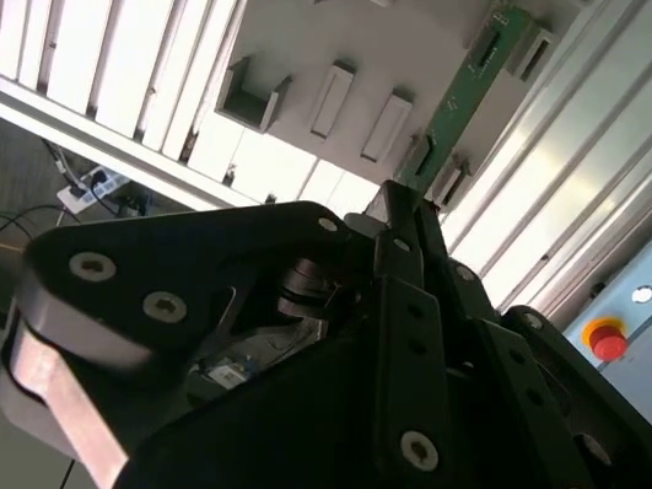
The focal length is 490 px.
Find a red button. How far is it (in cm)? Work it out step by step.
Pixel: (607, 340)
Opposite edges: (608, 326), (608, 360)
Size in the image = 360 - 326 = 34 px
True size: about 3.0 cm
Depth = focal length * true size / size in the image = 490 * 3.0 / 34 = 43.2 cm
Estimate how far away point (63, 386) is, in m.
0.069
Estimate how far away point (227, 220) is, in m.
0.100
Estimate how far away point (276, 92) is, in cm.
32.8
